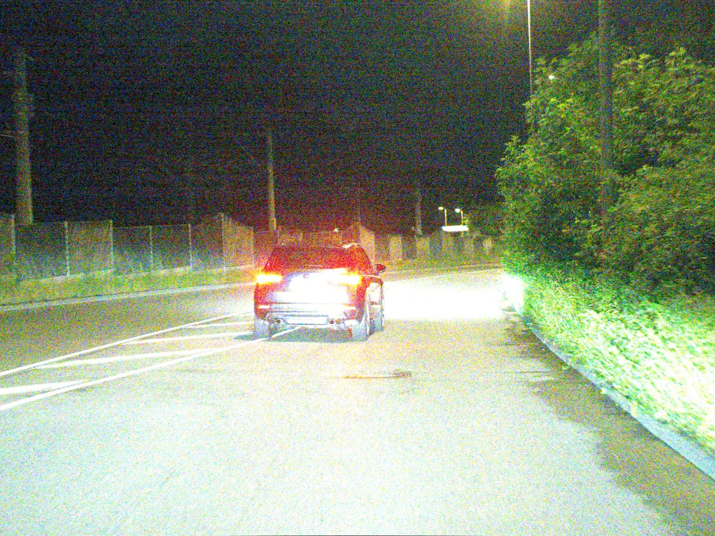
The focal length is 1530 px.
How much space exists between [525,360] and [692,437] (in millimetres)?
9047

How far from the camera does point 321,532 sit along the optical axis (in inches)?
329

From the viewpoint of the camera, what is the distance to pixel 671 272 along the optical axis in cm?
1578

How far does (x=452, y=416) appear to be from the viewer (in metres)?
13.9

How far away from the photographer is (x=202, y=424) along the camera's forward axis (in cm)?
1312

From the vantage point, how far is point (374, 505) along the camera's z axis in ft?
30.3

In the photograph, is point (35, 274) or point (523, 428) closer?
point (523, 428)

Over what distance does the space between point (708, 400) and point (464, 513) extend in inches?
101

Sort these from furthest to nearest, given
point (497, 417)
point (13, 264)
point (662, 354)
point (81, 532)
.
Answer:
1. point (13, 264)
2. point (497, 417)
3. point (662, 354)
4. point (81, 532)

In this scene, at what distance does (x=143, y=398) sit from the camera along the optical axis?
50.0ft

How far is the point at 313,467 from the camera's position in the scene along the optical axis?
423 inches

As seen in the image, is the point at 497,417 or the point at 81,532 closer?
the point at 81,532

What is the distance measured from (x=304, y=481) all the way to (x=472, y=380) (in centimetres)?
769

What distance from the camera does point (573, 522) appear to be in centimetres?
875

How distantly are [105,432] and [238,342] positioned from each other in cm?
1159

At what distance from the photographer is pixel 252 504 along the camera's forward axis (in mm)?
9217

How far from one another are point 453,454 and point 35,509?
3637mm

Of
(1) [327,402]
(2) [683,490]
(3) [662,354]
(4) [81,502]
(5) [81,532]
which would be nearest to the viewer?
(5) [81,532]

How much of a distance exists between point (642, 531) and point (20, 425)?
6.24 m

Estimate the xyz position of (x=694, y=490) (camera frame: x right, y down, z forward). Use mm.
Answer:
(2190, 1436, 9965)

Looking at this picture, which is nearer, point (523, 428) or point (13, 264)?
point (523, 428)

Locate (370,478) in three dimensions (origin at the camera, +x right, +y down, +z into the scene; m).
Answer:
(0.09, 1.39, 10.19)

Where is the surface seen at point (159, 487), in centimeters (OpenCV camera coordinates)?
(-127, 140, 984)
